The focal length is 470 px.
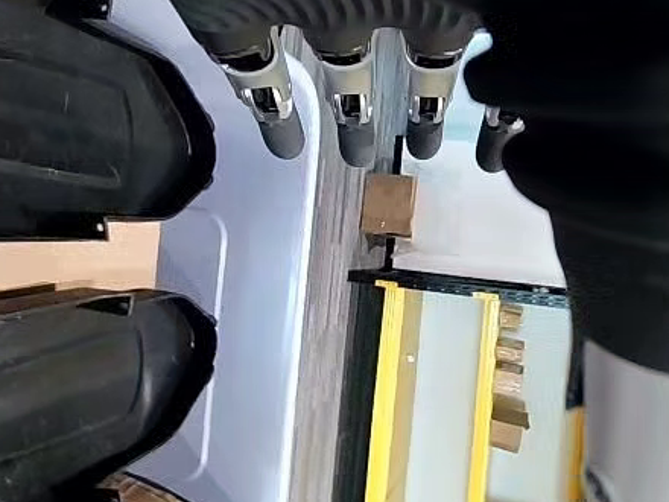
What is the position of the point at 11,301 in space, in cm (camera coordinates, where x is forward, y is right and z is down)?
(29.2, -18.3, 2.9)

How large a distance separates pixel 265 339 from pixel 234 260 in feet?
0.27

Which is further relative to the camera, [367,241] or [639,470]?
[367,241]

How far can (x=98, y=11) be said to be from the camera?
30.0 cm

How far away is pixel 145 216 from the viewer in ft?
1.22

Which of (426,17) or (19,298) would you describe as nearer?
(426,17)

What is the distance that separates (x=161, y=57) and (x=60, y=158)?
10.7 centimetres

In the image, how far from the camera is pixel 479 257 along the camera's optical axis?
141.6cm

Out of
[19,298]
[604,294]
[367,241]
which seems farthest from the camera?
[367,241]

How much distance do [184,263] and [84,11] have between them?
0.21 m

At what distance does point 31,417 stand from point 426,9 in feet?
1.11

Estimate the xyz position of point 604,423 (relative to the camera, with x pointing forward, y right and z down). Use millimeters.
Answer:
(73, 44, 28)

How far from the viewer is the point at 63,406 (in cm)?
33.1

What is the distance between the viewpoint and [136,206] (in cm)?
36.6

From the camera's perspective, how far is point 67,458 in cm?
33.8

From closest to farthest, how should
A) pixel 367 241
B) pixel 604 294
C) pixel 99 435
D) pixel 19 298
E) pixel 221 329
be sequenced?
pixel 604 294, pixel 19 298, pixel 99 435, pixel 221 329, pixel 367 241

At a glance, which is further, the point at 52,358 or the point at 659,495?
the point at 52,358

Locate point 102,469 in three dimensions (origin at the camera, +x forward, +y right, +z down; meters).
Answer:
(0.364, -0.168, 0.159)

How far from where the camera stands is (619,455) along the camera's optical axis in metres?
0.07

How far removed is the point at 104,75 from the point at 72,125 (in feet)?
0.14

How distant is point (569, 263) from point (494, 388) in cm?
141.5

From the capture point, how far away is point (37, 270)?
0.31 m

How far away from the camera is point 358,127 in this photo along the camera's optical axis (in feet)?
0.57
